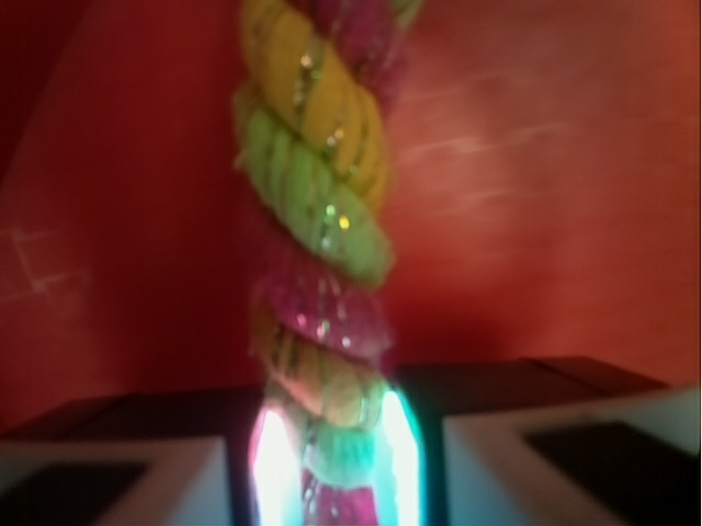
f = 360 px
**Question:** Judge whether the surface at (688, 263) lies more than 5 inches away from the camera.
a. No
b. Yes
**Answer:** a

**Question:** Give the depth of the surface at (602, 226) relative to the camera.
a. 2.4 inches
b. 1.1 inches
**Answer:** a

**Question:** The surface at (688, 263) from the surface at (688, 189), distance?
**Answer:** 0.6 inches

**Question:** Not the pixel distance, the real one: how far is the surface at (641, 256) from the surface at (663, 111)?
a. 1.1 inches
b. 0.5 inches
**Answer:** a

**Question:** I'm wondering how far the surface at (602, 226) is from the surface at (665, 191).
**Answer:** 0.6 inches

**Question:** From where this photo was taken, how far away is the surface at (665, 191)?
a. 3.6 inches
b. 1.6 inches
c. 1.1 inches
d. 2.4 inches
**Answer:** d

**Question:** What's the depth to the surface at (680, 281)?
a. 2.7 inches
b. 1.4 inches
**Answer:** a

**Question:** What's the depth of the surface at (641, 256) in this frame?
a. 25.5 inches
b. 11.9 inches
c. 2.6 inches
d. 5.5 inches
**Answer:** c

